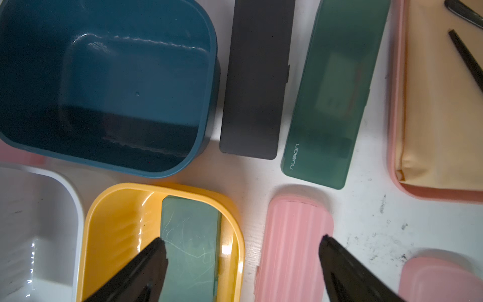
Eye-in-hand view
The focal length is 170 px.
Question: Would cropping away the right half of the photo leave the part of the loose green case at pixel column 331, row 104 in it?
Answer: no

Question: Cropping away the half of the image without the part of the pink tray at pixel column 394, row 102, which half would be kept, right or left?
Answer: right

